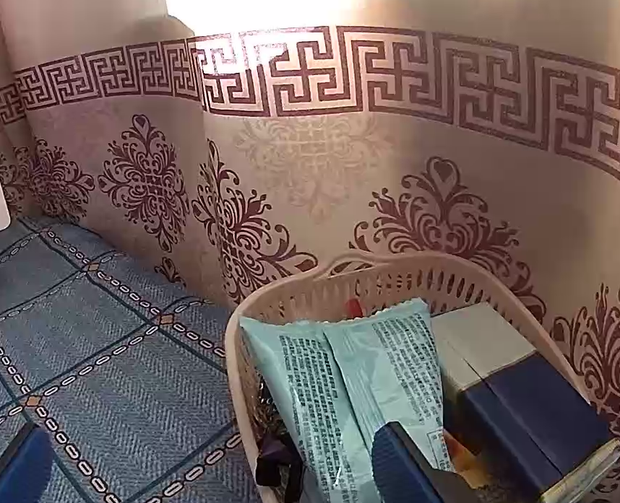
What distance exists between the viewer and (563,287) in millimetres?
221

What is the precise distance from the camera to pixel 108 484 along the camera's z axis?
0.212 meters

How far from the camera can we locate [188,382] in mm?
287

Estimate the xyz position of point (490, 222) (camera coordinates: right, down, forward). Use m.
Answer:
(0.105, -0.019, 0.242)

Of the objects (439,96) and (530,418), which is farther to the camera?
(439,96)

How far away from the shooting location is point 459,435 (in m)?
0.171

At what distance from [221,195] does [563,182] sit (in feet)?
0.697

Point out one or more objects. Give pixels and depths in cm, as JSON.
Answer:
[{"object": "teal snack bag", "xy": [344, 410], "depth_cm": 14.3}, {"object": "cream plastic basket", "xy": [394, 277], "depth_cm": 27.1}]

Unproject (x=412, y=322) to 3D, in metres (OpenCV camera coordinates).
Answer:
(0.043, 0.028, 0.180)

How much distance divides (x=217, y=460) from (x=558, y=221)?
0.232 m

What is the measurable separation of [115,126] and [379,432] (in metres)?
0.397

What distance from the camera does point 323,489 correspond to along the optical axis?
117mm

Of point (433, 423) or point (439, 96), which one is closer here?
point (433, 423)

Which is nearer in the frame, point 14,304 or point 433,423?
point 433,423

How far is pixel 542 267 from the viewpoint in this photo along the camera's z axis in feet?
0.754

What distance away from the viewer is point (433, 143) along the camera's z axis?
0.786 feet

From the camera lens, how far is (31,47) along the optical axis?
1.169 feet

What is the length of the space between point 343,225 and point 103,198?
0.988 ft
